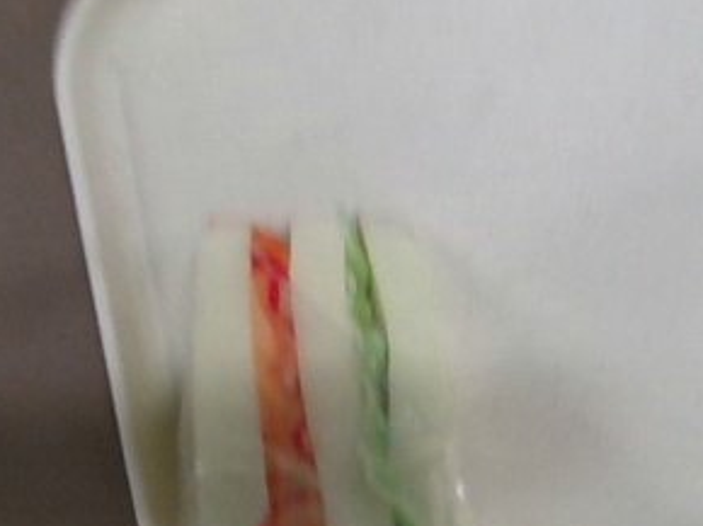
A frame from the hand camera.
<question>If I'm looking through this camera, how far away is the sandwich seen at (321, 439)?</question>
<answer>About 184 millimetres.</answer>
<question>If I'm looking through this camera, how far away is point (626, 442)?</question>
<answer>About 214 millimetres.</answer>
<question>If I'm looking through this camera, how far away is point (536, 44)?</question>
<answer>About 210 millimetres.</answer>
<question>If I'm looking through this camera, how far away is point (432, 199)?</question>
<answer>About 214 millimetres.</answer>
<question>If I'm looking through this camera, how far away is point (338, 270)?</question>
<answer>About 207 millimetres.</answer>
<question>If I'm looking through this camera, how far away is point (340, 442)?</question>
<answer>About 183 millimetres.</answer>
